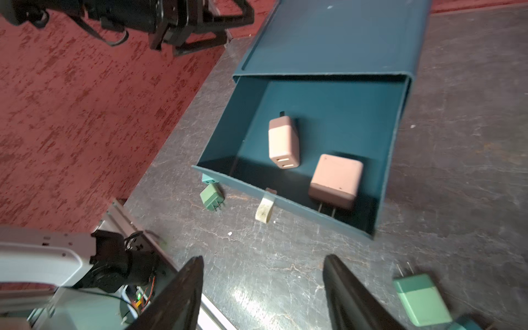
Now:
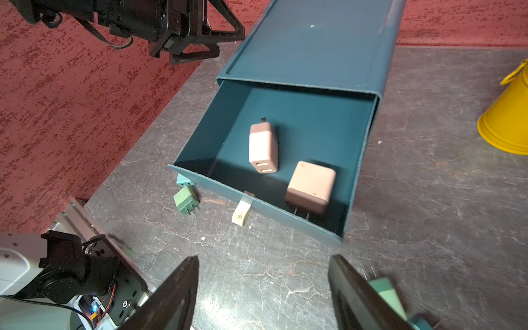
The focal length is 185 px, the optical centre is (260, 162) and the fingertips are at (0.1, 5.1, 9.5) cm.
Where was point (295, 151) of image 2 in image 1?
[318, 144]
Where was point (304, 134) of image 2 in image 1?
[327, 125]
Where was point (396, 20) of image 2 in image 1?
out of view
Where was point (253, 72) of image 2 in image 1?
[269, 65]
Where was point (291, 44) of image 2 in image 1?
[309, 30]
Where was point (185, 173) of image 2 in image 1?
[208, 173]
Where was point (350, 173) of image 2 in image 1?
[379, 163]
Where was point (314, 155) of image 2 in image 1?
[338, 147]
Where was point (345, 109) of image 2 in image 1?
[371, 95]
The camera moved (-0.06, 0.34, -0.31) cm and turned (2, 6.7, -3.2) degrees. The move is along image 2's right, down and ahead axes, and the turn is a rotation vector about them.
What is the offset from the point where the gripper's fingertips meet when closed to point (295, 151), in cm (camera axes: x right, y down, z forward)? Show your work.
In image 1: (318, 144)
Lens distortion: small
With the camera's turn undone = (318, 144) rotated by (-2, -6.7, 3.2) degrees = (296, 153)
Parallax in y = 153 - 151 = 2 px, too small to triangulate
Estimated depth ≈ 23.6 cm
Right of the camera = (x - centre x) · depth / focal length = (295 - 260) · 23.6 / 185 = 4.5 cm
Down from the camera = (y - centre y) · depth / focal length = (151 - 162) · 23.6 / 185 = -1.4 cm
Offset = (right, down, depth) - fingertips = (4.5, -1.4, 23.6) - (0.1, 5.1, 9.5) = (4.4, -6.5, 14.1) cm
Between the fingers? no
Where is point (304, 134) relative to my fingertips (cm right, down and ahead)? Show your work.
In image 1: (327, 125)
Lens distortion: small
With the camera's turn undone = (327, 125) rotated by (-2, -6.7, 3.2) degrees = (305, 136)
Parallax in y = 136 - 134 = 2 px, too small to triangulate
Estimated depth ≈ 24.3 cm
Right of the camera ≈ 5.8 cm
Down from the camera ≈ -3.4 cm
Offset = (right, down, depth) - fingertips = (5.8, -3.4, 24.3) - (0.1, 5.1, 9.5) = (5.7, -8.5, 14.8) cm
Between the fingers? no
